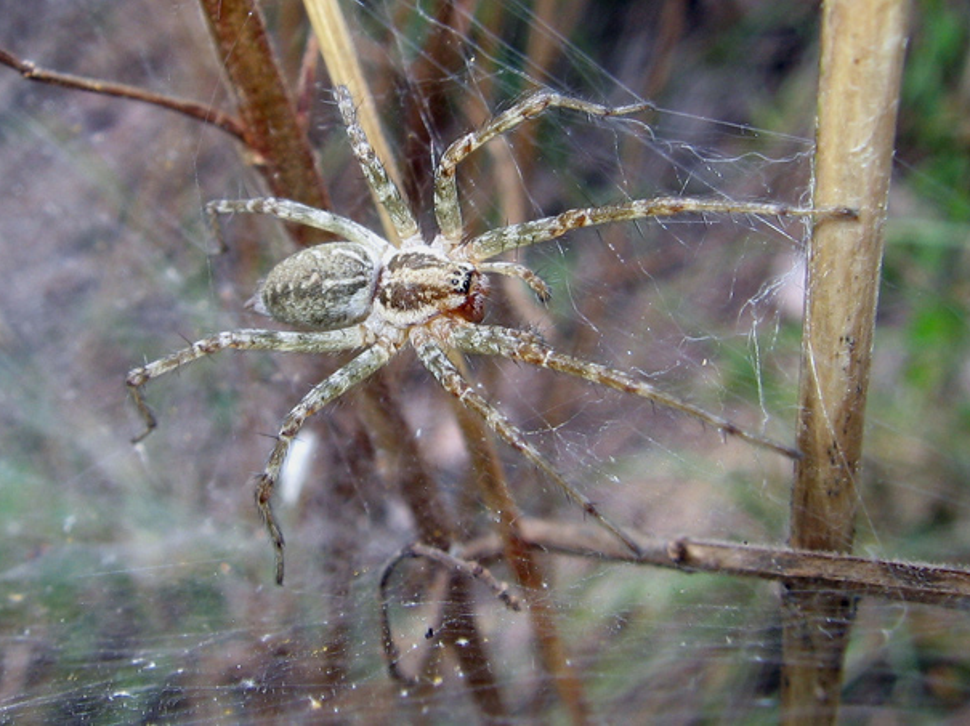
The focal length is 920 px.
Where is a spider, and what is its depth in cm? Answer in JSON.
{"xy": [422, 298], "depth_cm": 5.8}
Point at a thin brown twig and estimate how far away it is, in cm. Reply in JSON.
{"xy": [4, 53], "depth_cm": 4.5}
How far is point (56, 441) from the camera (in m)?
0.07
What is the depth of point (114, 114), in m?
0.08
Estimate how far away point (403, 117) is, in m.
0.06
